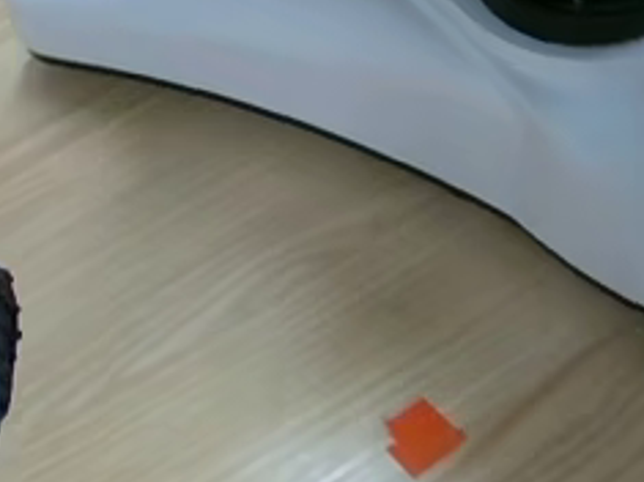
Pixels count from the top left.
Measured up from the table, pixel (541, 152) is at 2.1 in.
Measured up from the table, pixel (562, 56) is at 2.9 in.
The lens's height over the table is 11.1 in.
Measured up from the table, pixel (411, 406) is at 0.0 in.
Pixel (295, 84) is 1.4 in above the table.
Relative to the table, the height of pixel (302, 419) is 0.0 in.
